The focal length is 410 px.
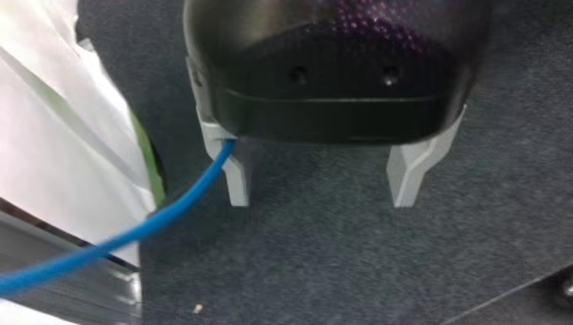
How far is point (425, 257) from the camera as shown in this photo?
432 millimetres

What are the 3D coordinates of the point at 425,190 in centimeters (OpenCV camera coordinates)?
(15.0, 1.7, 46.2)

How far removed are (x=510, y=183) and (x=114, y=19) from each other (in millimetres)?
707

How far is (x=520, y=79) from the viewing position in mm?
488

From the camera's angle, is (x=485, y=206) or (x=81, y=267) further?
(x=485, y=206)

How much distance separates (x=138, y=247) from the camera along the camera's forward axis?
1.716 feet

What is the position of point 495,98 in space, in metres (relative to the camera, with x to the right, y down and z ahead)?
(0.241, -0.091, 0.486)

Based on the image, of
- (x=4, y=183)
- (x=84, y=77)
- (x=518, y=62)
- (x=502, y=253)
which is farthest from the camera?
(x=84, y=77)

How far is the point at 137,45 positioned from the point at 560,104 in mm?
669

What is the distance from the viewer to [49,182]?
39.9 centimetres

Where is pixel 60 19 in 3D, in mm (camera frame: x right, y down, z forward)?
(-397, -267, 707)

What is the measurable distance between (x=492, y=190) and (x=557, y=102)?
0.130m

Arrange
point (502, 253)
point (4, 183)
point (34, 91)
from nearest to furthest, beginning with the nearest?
point (4, 183), point (502, 253), point (34, 91)

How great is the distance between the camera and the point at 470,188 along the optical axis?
451 millimetres

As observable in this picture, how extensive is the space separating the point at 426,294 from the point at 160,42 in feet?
2.031

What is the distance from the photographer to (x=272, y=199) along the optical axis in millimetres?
511

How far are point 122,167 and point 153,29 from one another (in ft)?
0.969

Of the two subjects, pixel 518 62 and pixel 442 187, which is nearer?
pixel 442 187

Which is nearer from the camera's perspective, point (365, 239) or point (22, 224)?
point (22, 224)

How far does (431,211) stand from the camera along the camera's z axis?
0.450 meters

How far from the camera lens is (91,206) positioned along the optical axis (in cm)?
45.6

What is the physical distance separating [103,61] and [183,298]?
0.507 meters

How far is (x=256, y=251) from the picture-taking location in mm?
480
